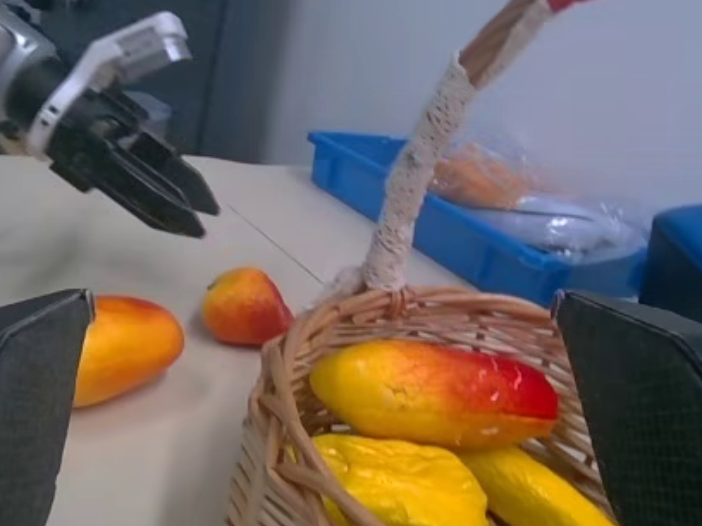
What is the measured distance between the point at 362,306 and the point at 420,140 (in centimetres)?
7.8

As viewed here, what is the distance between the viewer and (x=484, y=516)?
0.928 feet

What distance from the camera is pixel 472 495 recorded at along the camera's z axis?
0.28 m

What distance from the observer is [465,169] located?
0.74 metres

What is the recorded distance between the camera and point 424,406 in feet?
0.97

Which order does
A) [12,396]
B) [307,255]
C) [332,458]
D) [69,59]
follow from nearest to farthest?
[12,396] → [332,458] → [69,59] → [307,255]

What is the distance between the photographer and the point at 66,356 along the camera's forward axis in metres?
0.09

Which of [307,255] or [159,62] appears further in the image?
[307,255]

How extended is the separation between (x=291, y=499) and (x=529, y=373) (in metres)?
0.16

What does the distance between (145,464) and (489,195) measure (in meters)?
0.47

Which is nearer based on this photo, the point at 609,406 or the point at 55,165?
the point at 609,406

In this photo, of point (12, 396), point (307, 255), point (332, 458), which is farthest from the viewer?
point (307, 255)

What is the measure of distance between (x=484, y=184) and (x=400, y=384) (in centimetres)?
44.8

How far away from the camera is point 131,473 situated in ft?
1.04

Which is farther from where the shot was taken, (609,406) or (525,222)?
(525,222)

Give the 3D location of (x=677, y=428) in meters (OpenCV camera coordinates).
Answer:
(0.035, 0.018, 0.075)

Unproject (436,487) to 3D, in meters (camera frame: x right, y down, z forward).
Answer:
(0.035, 0.092, 0.281)

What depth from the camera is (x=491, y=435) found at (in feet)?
1.01

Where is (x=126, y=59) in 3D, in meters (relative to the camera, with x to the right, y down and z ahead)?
(-0.129, -0.117, 0.379)

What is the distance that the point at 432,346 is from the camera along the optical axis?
1.035 ft

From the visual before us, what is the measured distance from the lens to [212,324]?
412 millimetres

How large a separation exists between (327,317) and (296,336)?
0.109ft

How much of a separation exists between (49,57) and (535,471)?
0.34 metres
